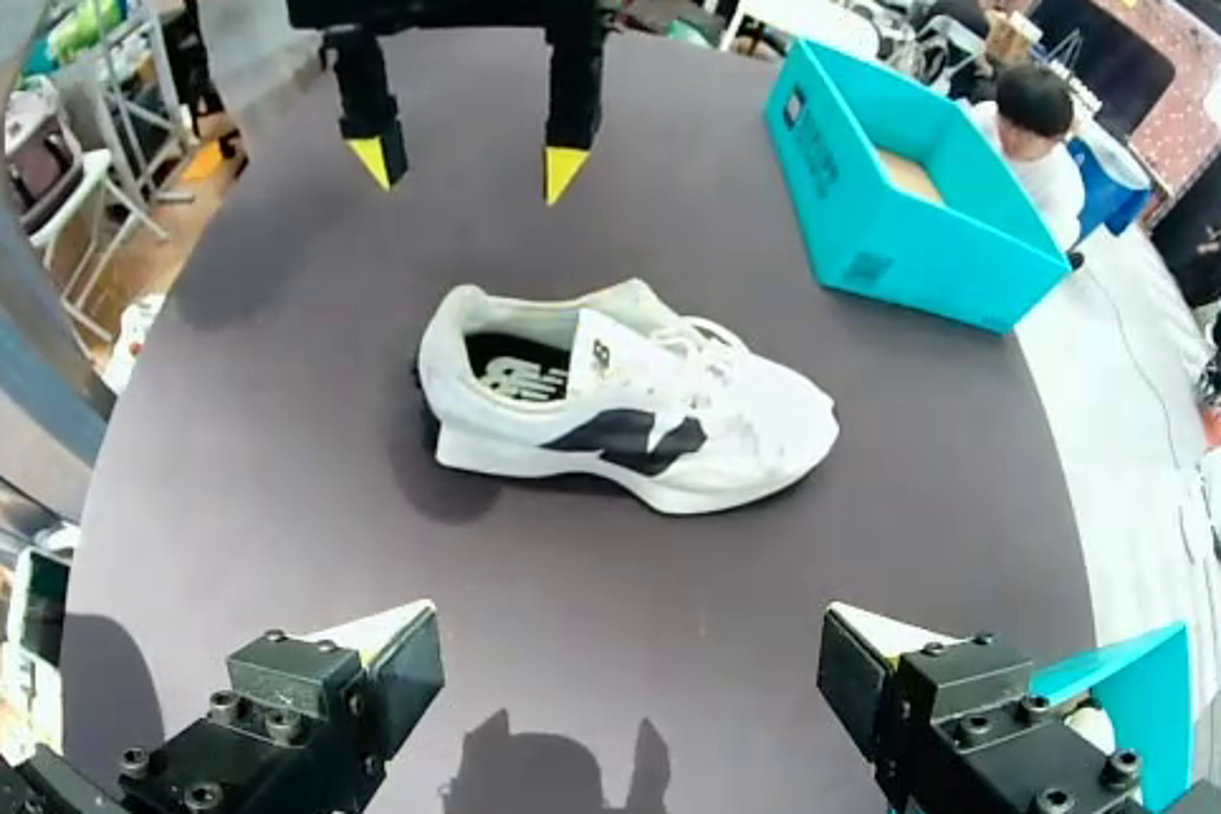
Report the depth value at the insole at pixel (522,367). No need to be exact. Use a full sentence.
The insole at pixel (522,367) is at a depth of 34 centimeters.
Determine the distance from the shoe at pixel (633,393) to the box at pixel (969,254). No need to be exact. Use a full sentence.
Measured in 3D, the distance from the shoe at pixel (633,393) to the box at pixel (969,254) is 40 centimeters.
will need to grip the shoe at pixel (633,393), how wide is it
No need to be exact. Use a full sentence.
The estimated width of the shoe at pixel (633,393) is 12 centimeters.
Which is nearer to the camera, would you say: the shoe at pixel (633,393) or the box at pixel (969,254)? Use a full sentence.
In the comparison between the shoe at pixel (633,393) and the box at pixel (969,254), the closer to the camera is the shoe.
